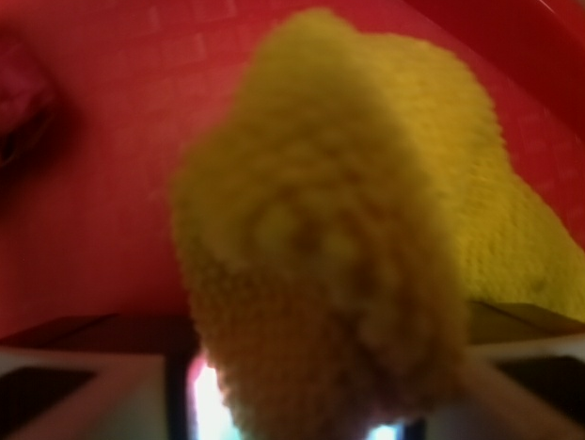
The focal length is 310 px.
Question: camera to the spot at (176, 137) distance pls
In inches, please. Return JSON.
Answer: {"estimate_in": 2.7}

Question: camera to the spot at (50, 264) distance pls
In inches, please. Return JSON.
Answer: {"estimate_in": 2.6}

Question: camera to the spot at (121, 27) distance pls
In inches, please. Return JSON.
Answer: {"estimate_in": 2.6}

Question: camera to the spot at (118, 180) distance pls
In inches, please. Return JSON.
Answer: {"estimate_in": 2.7}

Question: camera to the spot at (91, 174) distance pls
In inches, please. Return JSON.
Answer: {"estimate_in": 2.7}

